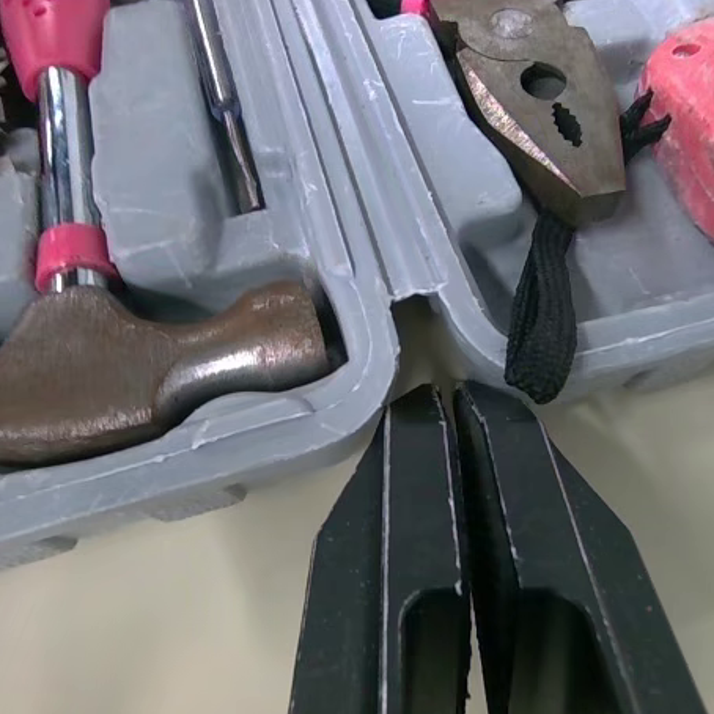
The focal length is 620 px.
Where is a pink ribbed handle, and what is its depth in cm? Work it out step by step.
Location: (52, 27)
Endpoints: (7, 44), (99, 44)
Apparent size = 99 - 7 = 92 px
Actual size ≈ 1.8 cm
Distance from the camera = focal length · actual size / apparent size = 620 · 1.8 / 92 = 12.1 cm
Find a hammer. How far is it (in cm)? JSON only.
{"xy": [88, 378], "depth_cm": 8.9}
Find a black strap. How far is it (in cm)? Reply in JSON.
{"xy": [541, 323], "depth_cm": 8.8}
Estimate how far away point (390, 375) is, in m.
0.09
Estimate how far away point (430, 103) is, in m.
0.11
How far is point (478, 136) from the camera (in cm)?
10.7
